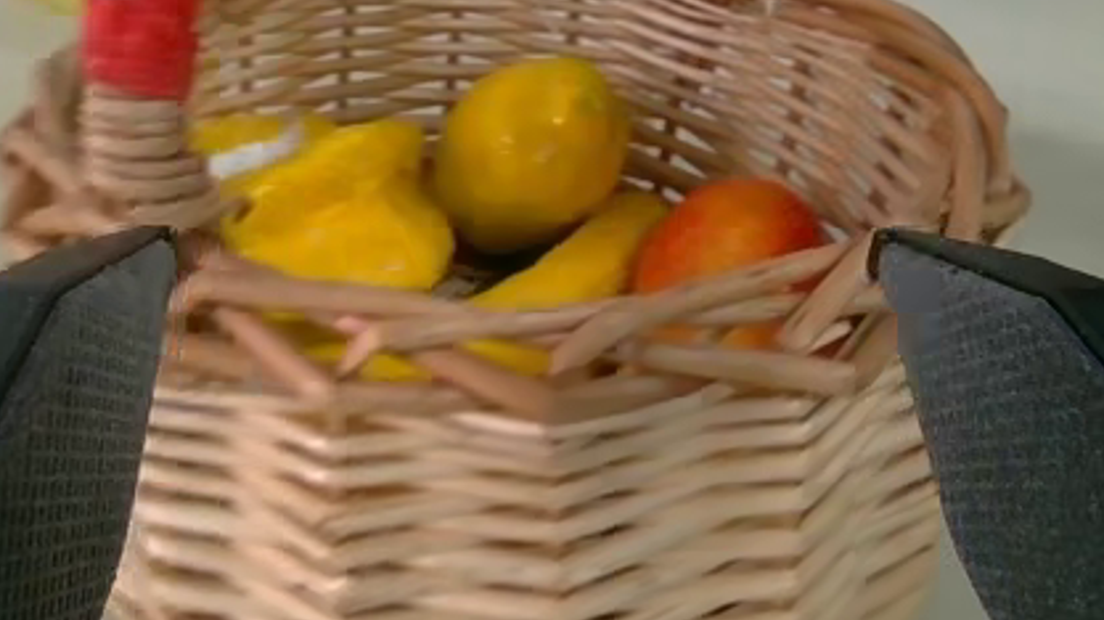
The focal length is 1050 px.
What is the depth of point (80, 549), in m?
0.077
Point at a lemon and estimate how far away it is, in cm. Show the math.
Pixel: (528, 160)
Opposite edges: (481, 78), (577, 222)
Span in the image = √((577 − 481)² + (222 − 78)²) = 173 px
Actual span ≈ 4.7 cm
Depth = focal length × actual span ÷ span in the image = 1050 × 4.7 ÷ 173 = 28.5 cm
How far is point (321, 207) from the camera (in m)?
0.257
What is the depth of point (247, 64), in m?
0.308
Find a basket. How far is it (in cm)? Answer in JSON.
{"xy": [475, 584], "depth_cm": 15.9}
